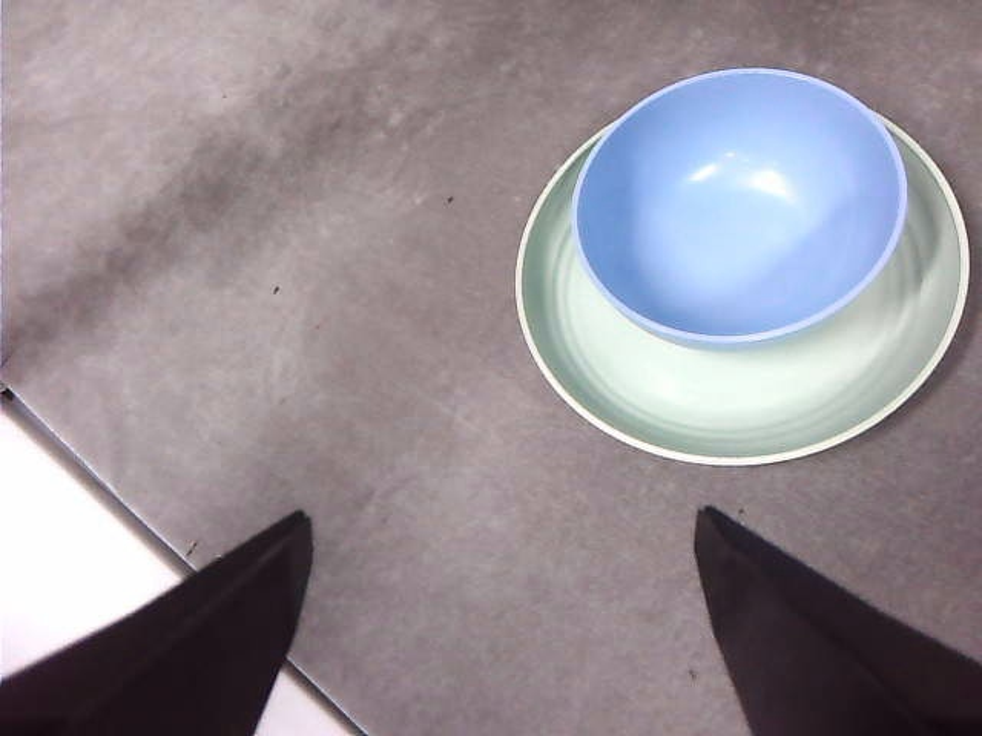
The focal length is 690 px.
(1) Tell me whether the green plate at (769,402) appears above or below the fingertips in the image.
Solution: The green plate at (769,402) appears above the fingertips in the image.
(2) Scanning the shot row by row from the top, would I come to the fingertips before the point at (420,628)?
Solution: Yes.
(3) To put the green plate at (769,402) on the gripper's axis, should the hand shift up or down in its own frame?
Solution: In gripper coordinates, pointing straight at the green plate at (769,402) requires the gripper to move down.
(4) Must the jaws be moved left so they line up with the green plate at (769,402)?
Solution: no
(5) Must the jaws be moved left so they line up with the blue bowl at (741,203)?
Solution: no
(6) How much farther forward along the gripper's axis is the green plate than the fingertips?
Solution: For the fingertips to be even with the green plate, the arm must advance 18.6 centimetres.
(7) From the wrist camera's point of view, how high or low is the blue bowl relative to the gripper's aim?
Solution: To line the gripper up with the blue bowl in its own frame, it must move 2.1 centimetres up.
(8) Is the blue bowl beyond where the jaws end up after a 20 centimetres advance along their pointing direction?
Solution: yes
